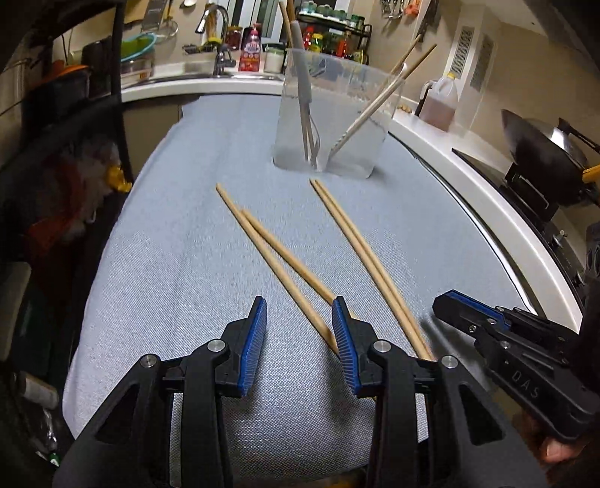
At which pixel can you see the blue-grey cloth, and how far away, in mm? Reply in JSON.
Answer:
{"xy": [188, 225], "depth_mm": 185}

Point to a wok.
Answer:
(544, 146)

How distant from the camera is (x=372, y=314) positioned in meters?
0.159

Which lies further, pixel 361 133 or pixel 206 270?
pixel 361 133

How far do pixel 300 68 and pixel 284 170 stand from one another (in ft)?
0.425

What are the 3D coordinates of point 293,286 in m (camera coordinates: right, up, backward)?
(-0.005, -0.030, -0.162)

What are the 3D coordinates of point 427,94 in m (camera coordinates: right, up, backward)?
(0.509, 0.600, -0.676)

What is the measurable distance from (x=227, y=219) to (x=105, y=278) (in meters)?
0.122

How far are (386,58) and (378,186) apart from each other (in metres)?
0.926

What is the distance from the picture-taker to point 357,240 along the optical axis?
0.209 metres

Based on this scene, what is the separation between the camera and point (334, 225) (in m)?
0.222

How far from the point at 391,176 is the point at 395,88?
0.147m

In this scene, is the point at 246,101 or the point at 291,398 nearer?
the point at 291,398

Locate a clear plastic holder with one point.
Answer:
(334, 113)

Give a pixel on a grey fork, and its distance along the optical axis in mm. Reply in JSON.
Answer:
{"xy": [302, 75], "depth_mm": 202}

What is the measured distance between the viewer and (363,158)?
0.293 m

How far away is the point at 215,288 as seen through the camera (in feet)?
0.492

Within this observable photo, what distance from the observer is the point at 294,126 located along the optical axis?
25.1 centimetres

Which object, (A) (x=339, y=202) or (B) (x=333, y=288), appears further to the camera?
(A) (x=339, y=202)

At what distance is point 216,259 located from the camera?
16.7 centimetres

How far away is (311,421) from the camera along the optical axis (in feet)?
0.330
